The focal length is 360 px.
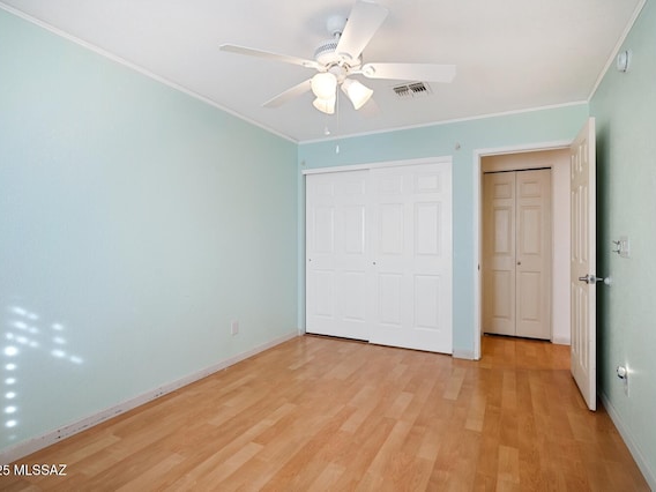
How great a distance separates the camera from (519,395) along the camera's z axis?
9.09ft

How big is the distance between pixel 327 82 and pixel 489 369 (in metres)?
2.95

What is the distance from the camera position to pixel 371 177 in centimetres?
421

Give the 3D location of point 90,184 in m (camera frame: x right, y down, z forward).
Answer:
(-1.56, -0.41, 2.40)

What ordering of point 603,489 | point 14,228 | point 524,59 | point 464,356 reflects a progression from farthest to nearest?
point 464,356
point 524,59
point 14,228
point 603,489

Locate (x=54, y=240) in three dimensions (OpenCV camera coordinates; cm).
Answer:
(-166, -3, 222)

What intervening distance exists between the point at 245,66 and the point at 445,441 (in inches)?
112

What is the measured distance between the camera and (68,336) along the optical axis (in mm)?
2273

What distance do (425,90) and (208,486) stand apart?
308cm

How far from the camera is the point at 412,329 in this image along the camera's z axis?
3.99m

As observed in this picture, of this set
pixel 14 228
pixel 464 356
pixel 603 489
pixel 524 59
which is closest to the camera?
pixel 603 489

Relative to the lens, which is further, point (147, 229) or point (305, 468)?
point (147, 229)

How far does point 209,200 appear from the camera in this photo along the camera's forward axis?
3302mm

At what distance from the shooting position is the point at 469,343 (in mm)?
3658

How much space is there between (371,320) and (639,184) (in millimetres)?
2892

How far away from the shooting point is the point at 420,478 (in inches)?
71.2

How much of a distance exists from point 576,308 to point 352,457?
2186 mm

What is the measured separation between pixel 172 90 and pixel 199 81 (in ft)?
0.81

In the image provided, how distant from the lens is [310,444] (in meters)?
2.14

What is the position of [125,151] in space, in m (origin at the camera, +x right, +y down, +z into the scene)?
(-1.45, -0.67, 2.60)

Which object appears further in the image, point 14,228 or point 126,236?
point 126,236

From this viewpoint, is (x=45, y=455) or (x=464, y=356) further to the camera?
(x=464, y=356)

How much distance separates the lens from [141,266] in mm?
2717
